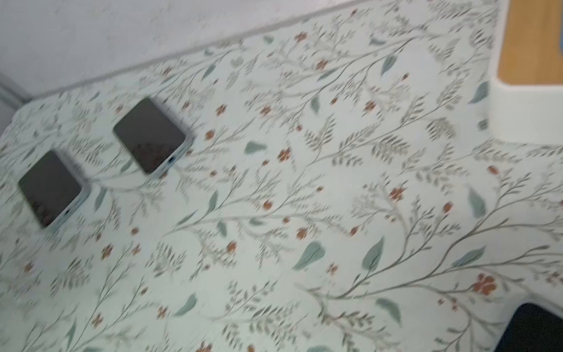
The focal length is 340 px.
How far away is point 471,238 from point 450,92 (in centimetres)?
15.5

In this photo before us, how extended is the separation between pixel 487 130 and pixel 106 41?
0.659 metres

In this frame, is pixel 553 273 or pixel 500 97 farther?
pixel 500 97

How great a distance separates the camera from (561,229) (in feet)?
0.716

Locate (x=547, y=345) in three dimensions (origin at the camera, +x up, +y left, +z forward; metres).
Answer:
(-0.099, -0.166, 0.178)

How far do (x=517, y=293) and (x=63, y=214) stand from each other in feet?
1.773

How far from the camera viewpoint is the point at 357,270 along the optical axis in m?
0.281

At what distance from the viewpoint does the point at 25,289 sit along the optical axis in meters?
0.479

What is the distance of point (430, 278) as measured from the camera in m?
0.248

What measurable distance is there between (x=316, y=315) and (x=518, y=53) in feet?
0.840

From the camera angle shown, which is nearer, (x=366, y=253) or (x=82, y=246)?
(x=366, y=253)

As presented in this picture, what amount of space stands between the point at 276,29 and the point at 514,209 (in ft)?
1.381

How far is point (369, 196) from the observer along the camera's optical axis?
31.4 centimetres

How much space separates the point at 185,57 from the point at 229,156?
0.255 meters

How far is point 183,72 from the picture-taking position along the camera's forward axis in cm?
59.7

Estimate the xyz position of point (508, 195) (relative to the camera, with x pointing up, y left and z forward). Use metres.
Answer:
(-0.014, -0.186, 0.252)

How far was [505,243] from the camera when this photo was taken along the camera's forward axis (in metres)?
0.233

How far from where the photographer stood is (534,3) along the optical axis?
0.268m

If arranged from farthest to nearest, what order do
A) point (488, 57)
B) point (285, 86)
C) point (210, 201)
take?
point (285, 86) → point (210, 201) → point (488, 57)

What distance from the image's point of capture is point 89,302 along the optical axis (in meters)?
0.413

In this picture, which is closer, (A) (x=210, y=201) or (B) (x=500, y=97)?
(B) (x=500, y=97)

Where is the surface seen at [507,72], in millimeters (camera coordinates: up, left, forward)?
(75, -174, 245)

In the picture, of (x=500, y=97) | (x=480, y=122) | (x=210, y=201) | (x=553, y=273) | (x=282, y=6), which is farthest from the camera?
(x=282, y=6)
